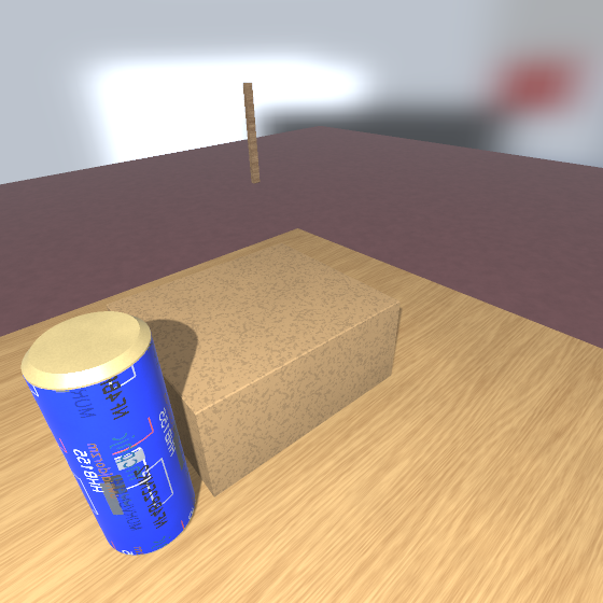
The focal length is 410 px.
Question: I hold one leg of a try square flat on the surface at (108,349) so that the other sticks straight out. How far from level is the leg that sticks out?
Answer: approximately 90 deg

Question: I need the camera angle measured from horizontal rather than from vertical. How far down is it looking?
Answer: approximately 32 deg

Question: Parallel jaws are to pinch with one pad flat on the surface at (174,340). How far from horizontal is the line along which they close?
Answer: approximately 90 deg

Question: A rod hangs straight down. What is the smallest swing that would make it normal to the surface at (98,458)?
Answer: approximately 90 deg

